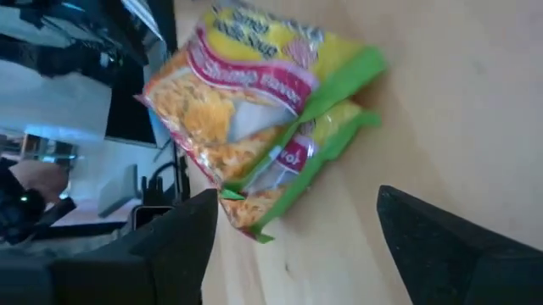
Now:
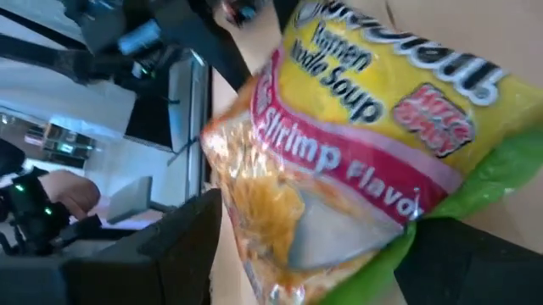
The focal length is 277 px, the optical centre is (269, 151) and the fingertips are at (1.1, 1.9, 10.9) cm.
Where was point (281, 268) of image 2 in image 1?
[222, 145]
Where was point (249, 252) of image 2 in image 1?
[199, 149]
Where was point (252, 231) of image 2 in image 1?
[200, 136]
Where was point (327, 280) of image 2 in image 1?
[251, 145]
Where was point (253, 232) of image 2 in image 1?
[201, 136]
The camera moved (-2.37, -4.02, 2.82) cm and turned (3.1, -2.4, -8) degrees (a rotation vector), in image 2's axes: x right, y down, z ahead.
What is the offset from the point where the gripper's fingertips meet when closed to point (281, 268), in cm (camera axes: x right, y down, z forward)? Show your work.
Match in image 1: (222, 145)
Lens distortion: small
Corrected for the turn = (222, 145) rotated by (-3.1, 2.4, 8) degrees = (234, 154)
Parallax in y = 154 - 268 = -114 px
Pixels from centre = 154 - 151 = 3 px
Depth = (focal length * move down - pixels from centre * move ahead) / parallax = (277 * (-4.02) - 3 * 2.82) / (-114) = (-1113.54 - 8.46) / (-114) = -1122 / (-114) = 9.8 cm
Right of the camera = (x - centre x) * depth / focal length = (281 - 269) * 9.8 / 277 = 0.4 cm
Down from the camera = (y - centre y) * depth / focal length = (268 - 151) * 9.8 / 277 = 4.1 cm
From the fingertips = (right, down, depth) - fingertips = (0.4, 4.1, 9.8) - (1.1, 1.9, 10.9) = (-0.7, 2.2, -1.1) cm
Between the fingers? maybe
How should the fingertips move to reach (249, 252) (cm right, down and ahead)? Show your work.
Match in image 1: (199, 149)
Lens distortion: small
Corrected for the turn = (199, 149) rotated by (-3.1, 2.4, 8) degrees = (211, 155)
Parallax in y = 155 - 252 = -97 px
Pixels from centre = 155 - 151 = 4 px
Depth = (focal length * move down - pixels from centre * move ahead) / parallax = (277 * (-4.02) - 4 * 2.82) / (-97) = (-1113.54 - 11.28) / (-97) = -1124.82 / (-97) = 11.6 cm
Right of the camera = (x - centre x) * depth / focal length = (249 - 269) * 11.6 / 277 = -0.8 cm
Down from the camera = (y - centre y) * depth / focal length = (252 - 151) * 11.6 / 277 = 4.2 cm
From the fingertips = (right, down, depth) - fingertips = (-0.8, 4.2, 11.6) - (1.1, 1.9, 10.9) = (-1.9, 2.3, 0.7) cm
Between the fingers? no
